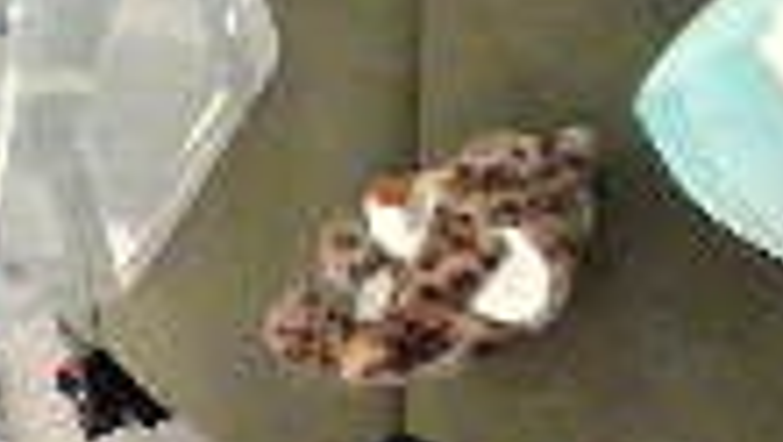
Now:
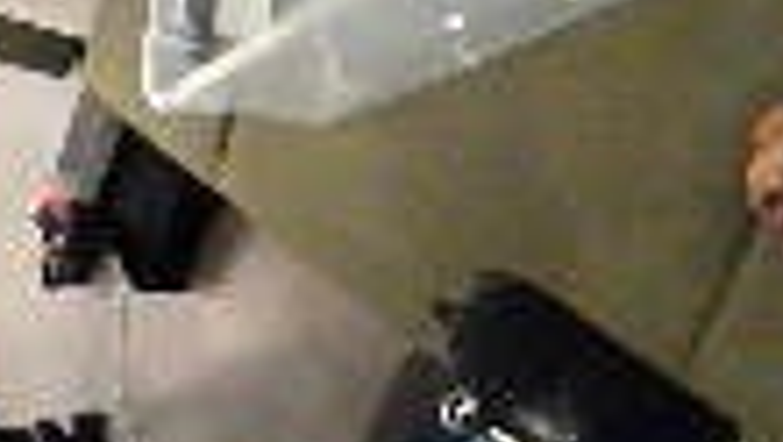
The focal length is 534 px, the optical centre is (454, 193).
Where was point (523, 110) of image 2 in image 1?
[223, 258]
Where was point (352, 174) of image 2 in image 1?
[159, 335]
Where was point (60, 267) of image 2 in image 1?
[91, 419]
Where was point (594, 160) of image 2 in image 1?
[274, 294]
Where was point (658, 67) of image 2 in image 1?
[289, 192]
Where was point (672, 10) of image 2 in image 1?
[285, 128]
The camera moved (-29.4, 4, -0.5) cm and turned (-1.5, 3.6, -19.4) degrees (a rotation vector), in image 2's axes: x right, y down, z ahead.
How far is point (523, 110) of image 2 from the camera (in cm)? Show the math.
In image 1: (223, 258)
Lens distortion: too large to triangulate
Depth by eye: about 43.9 cm
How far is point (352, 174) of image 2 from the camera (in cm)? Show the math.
In image 1: (159, 335)
Lens distortion: too large to triangulate
Depth by eye: about 52.8 cm
